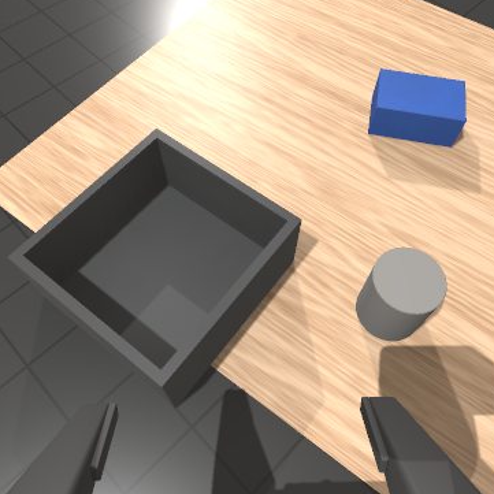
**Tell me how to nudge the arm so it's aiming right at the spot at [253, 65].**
1.4 cm to the right and 5.7 cm up.

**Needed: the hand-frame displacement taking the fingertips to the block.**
11.4 cm to the right, 3.9 cm up and 20.3 cm forward.

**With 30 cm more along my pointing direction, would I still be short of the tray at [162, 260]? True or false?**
False.

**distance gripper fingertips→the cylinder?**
11.6 cm.

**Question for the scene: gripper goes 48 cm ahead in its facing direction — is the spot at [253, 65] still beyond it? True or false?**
False.

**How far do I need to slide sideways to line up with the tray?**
4.3 cm to the left.

